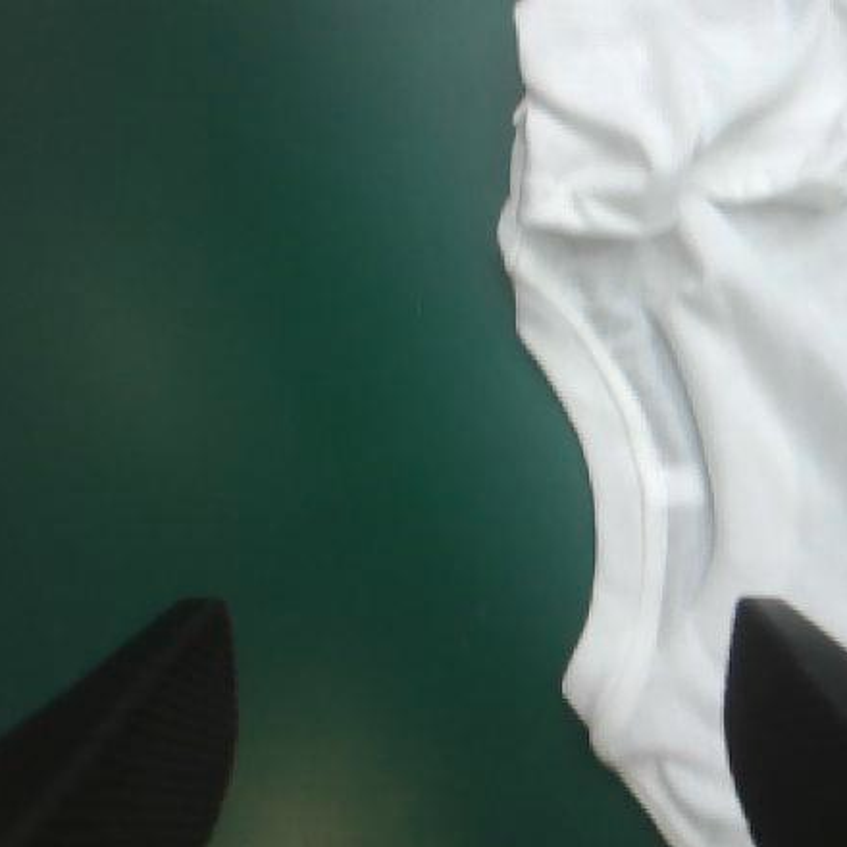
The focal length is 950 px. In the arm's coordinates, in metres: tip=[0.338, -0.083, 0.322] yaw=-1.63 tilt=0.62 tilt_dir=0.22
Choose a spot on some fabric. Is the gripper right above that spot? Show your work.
Fabric: at (799, 231)
Going straight down, the gripper lands at: (608, 645)
Offset right in the picture ≈ 0.080 m
Offset up in the picture ≈ 0.152 m
Picture right, in the arm's axes = (cos(yaw), sin(yaw)) = (cos(-1.63), sin(-1.63)) = (-0.059, -0.998)
Picture up, in the arm's axes = (-sin(yaw), cos(yaw)) = (0.998, -0.059)
Move = offset right × picture right + offset up × picture up = 0.080 × (-0.059, -0.998) + 0.152 × (0.998, -0.059) = (0.147, -0.089) m
Target = tip + move = (0.338, -0.083) + (0.147, -0.089) = (0.485, -0.172) m
Distance to move = √(0.147² + (-0.089)²) = 0.172 m
Lined up (within 0.02 m)? 0.172 ≥ 0.02, so no
